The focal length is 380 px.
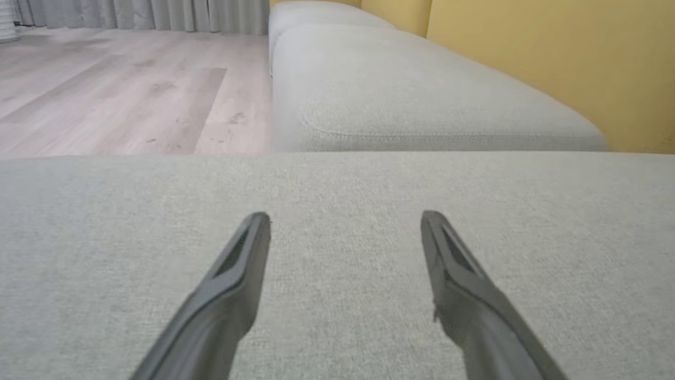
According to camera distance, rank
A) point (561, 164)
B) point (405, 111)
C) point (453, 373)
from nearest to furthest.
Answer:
point (453, 373) < point (561, 164) < point (405, 111)

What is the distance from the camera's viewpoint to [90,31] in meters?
3.00

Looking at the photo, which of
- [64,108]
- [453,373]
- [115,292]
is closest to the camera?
[453,373]

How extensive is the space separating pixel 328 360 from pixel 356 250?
7.9 cm

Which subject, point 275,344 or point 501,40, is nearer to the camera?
point 275,344

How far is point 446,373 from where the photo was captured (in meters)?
0.17

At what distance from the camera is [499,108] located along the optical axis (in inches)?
24.74

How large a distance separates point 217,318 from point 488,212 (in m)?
0.25

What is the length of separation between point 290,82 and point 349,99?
229 mm

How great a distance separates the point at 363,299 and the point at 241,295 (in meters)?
0.13

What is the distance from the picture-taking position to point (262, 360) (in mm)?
168

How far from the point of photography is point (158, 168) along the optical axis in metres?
0.34

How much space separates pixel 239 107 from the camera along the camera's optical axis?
1.63 metres

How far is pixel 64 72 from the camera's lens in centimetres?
194.1

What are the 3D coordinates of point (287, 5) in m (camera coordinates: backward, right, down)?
(-2.154, -0.280, -1.044)

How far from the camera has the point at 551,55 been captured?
0.83 m

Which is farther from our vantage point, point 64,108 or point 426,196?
point 64,108

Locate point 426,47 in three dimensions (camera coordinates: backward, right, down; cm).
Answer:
(-111.1, 26.3, -41.8)

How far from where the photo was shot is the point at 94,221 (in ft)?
0.84

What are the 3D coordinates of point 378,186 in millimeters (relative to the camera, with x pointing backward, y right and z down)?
(-315, 34, -3)

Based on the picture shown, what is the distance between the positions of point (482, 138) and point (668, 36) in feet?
1.15

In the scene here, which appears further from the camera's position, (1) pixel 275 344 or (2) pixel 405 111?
(2) pixel 405 111

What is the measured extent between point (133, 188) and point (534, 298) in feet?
0.96
